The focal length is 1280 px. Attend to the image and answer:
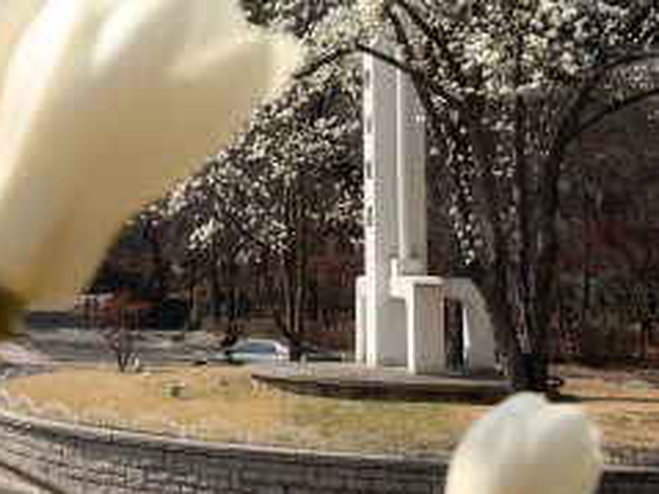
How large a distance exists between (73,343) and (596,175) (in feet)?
41.0

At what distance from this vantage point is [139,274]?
123 ft

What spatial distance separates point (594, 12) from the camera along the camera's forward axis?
531 inches

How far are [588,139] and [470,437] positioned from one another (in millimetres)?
26614

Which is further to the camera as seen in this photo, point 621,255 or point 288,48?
point 621,255

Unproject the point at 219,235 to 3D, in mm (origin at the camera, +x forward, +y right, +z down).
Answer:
(30484, -2637, -262)

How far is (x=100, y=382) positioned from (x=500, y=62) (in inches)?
212

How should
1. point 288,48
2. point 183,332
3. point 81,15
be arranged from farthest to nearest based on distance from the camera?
point 183,332
point 288,48
point 81,15

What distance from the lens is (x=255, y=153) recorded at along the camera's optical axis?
685 inches

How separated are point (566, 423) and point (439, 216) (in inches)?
961

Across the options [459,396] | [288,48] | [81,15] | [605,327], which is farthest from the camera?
[605,327]

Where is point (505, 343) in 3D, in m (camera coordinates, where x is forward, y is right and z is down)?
(12.57, 1.64, 0.90)

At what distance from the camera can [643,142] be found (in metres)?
27.3

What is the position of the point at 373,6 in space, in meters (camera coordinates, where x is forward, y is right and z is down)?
(12.50, 0.43, -2.35)

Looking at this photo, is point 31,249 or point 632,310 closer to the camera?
point 31,249

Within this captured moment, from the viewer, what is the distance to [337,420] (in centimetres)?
1140

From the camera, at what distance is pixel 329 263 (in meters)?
29.0

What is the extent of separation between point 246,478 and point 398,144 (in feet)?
19.1

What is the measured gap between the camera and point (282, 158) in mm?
18798

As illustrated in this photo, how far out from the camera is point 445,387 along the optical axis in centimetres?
1310

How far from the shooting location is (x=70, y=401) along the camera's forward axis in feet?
41.4

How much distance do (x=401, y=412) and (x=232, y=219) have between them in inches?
604

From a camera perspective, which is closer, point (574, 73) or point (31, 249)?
point (31, 249)
